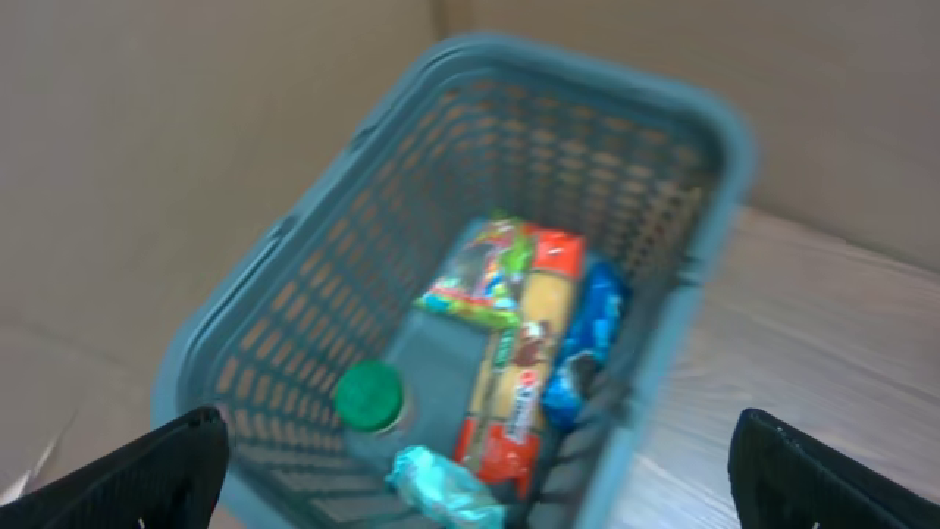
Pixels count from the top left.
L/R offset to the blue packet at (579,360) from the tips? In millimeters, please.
114 millimeters to the right

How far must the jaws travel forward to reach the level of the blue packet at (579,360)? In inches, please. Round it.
around 14 inches

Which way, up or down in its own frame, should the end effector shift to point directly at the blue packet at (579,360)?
down

